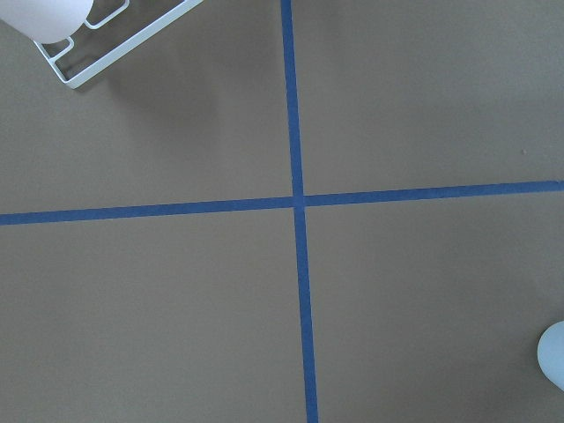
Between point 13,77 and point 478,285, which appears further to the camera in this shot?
point 13,77

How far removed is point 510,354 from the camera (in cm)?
35.5

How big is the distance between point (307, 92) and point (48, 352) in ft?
1.083

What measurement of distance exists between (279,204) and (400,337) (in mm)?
158

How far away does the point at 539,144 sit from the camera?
1.212 feet

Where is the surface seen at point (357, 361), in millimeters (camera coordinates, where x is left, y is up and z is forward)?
(-65, -129, 357)

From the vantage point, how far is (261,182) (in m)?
0.372

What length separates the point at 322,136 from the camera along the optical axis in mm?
374

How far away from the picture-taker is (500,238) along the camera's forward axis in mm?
363

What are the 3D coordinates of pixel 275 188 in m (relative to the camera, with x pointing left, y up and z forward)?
(0.006, 0.023, 0.371)

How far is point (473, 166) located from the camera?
369 millimetres

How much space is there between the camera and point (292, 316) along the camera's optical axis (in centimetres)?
36.2

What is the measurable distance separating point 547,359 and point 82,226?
412 mm

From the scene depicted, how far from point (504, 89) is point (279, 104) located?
20.6 centimetres

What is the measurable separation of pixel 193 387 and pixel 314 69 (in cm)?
30.6

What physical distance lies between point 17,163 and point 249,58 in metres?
0.237

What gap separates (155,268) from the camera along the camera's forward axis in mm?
368

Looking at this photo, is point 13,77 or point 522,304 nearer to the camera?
point 522,304

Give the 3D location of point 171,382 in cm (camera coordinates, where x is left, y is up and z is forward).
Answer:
(9.7, -14.8, 36.0)

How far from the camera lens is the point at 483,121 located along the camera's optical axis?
1.221ft

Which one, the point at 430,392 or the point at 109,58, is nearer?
the point at 430,392
